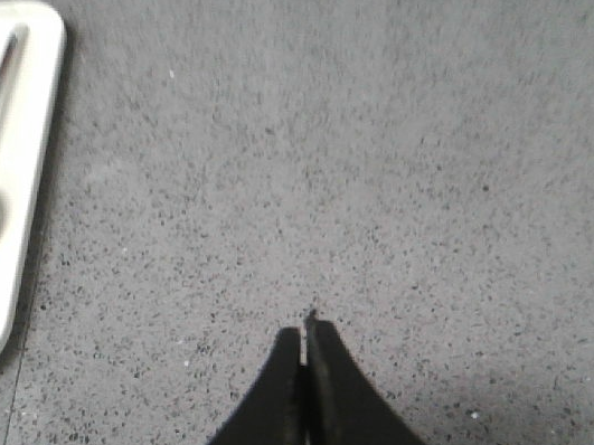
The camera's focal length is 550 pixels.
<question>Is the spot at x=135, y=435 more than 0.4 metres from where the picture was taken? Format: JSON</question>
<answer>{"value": false}</answer>
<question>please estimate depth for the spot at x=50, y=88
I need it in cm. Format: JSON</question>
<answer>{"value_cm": 33.3}</answer>
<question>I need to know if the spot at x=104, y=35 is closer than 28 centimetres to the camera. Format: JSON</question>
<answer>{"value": false}</answer>
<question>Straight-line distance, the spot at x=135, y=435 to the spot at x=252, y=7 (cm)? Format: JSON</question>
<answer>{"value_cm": 28.8}</answer>
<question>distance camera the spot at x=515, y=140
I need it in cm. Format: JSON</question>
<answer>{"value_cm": 31.4}</answer>
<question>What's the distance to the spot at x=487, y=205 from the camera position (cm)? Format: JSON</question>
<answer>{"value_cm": 29.1}</answer>
